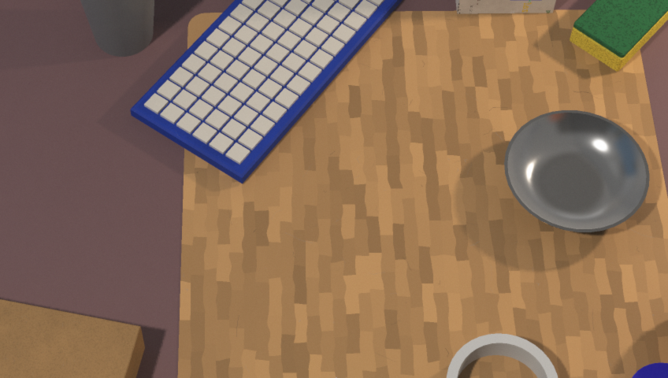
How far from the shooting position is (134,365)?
1.15 metres

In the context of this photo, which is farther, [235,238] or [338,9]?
[338,9]

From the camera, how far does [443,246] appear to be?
1242 mm

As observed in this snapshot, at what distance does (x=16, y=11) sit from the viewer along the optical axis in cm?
137.1

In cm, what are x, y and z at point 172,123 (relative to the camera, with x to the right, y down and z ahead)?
(-15.0, -6.1, 128.7)

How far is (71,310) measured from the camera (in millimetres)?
1199

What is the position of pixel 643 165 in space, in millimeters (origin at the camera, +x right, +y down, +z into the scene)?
(281, -21, 1261)

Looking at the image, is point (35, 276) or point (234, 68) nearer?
point (35, 276)

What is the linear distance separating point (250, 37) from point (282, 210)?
0.19 metres

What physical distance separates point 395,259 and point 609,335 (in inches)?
7.76

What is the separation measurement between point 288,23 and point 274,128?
123 millimetres

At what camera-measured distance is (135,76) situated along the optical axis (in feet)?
4.37

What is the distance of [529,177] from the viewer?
50.25 inches

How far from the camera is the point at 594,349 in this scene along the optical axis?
3.913 feet

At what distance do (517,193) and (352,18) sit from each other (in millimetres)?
249

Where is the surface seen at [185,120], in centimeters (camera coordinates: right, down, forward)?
(-13.7, -6.3, 128.6)

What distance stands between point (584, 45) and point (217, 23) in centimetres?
35.8

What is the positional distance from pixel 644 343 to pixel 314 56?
40.9cm

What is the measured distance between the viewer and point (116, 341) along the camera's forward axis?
3.735 feet

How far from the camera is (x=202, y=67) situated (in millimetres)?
1322
